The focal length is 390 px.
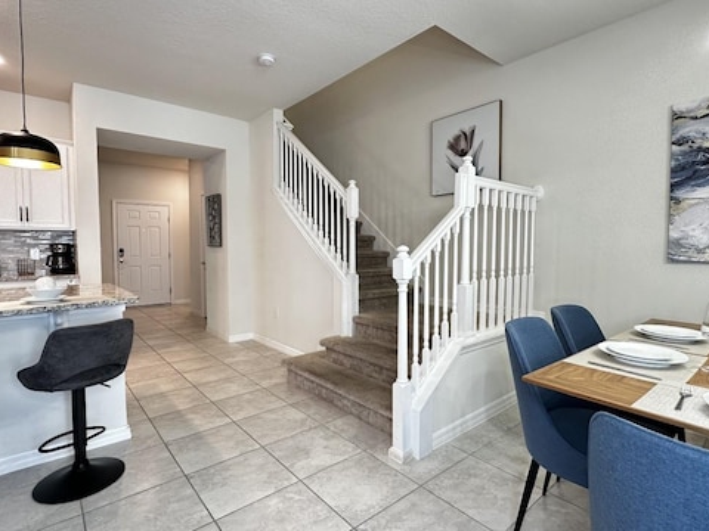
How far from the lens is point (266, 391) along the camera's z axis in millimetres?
3412

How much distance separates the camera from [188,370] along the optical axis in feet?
13.0

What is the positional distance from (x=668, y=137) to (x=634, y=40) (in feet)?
2.48

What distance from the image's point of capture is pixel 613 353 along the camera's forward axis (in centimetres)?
161

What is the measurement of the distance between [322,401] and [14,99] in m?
4.51

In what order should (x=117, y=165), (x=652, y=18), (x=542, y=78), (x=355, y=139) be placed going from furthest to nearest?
(x=117, y=165) > (x=355, y=139) > (x=542, y=78) > (x=652, y=18)

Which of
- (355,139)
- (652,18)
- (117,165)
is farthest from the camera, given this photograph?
(117,165)

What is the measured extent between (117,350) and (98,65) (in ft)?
9.03

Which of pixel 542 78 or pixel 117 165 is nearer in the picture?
pixel 542 78

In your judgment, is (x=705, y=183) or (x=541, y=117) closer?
(x=705, y=183)

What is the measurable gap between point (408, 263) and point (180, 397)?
235 cm

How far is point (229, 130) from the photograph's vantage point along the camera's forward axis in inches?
194

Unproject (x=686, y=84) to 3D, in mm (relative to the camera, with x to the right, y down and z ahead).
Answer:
(2176, -1187, 2497)

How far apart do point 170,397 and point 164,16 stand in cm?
291

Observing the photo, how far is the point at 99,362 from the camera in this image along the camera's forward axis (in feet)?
6.93

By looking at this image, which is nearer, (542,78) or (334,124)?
(542,78)

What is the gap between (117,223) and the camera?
7.49m

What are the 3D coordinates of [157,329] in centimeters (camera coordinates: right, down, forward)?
(-291, 95, 583)

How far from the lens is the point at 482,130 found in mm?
3597

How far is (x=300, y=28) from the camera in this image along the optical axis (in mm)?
2904

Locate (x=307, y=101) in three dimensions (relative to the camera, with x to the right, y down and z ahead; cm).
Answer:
(-70, -250, 590)

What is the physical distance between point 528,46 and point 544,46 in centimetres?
13

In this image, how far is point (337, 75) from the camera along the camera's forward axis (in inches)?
148
